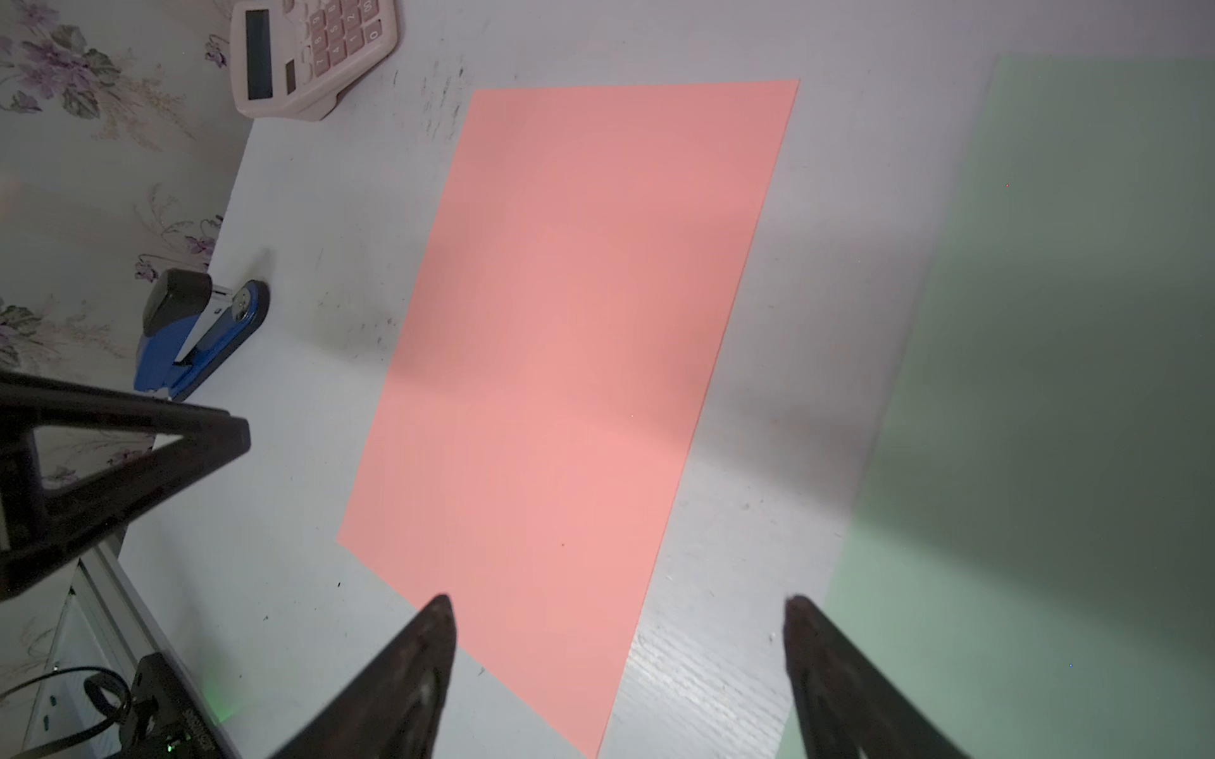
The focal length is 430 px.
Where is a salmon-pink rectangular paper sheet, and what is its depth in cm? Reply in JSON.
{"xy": [529, 441], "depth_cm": 23.0}
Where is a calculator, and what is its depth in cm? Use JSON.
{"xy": [305, 45], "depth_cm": 35.5}
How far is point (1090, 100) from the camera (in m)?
0.15
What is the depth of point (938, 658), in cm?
14.5
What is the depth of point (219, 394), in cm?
38.2
